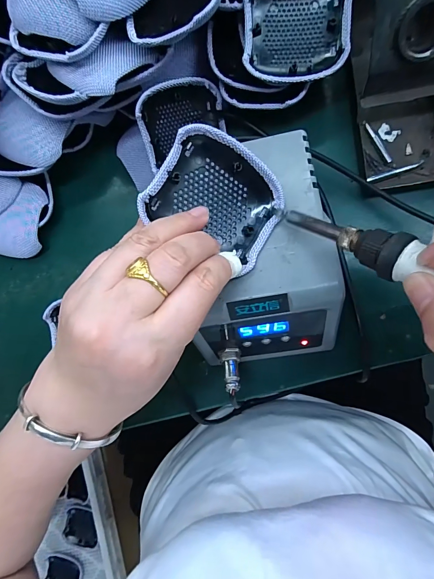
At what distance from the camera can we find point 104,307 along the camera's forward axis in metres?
0.15

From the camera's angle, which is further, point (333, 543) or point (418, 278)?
point (333, 543)

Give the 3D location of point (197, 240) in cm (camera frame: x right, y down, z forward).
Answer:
(-1.0, -2.6, 17.1)

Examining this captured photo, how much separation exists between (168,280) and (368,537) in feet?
0.63

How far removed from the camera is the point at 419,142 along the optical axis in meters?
0.28

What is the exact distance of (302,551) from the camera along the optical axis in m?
0.19

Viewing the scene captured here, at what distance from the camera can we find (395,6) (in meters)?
0.21

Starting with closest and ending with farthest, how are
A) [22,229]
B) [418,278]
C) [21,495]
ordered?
[418,278], [21,495], [22,229]

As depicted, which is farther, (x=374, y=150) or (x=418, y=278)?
(x=374, y=150)

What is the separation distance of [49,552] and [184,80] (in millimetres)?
854

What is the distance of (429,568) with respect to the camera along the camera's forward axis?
171 millimetres

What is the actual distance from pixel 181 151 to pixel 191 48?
14.4cm

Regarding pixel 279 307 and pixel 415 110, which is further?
pixel 415 110

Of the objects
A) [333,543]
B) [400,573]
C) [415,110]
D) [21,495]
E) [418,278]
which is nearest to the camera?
[418,278]

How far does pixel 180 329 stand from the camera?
0.16m

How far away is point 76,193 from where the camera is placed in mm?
343

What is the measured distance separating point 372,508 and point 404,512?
2.2cm

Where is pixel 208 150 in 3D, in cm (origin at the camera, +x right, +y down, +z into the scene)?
(-0.6, -8.7, 20.3)

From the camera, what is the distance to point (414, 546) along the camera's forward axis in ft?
0.60

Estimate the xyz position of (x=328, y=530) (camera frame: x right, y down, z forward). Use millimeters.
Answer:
(69, 150, 201)

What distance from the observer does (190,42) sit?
271mm

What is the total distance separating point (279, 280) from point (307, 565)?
16.6 cm

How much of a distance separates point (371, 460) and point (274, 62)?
0.38m
